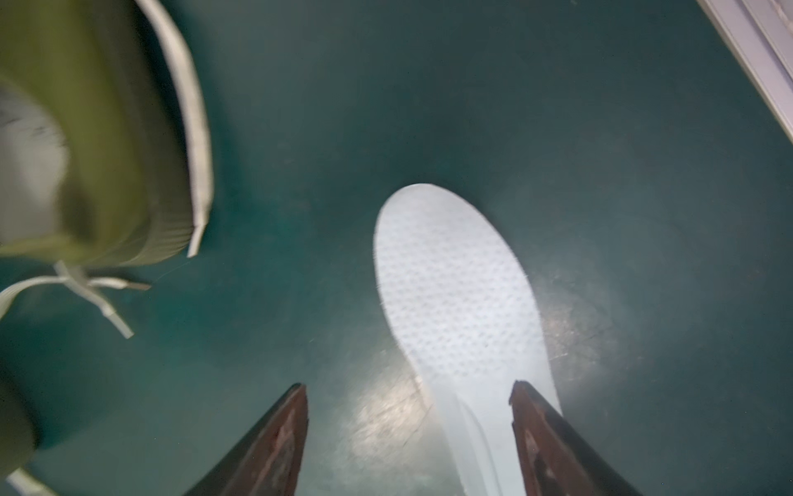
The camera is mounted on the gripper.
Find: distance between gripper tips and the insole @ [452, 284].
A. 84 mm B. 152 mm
A
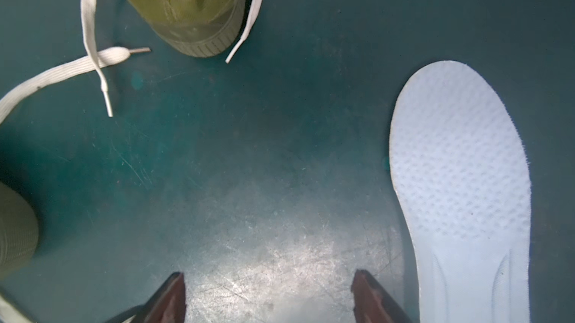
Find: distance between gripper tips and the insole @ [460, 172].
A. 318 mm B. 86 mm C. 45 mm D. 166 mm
D
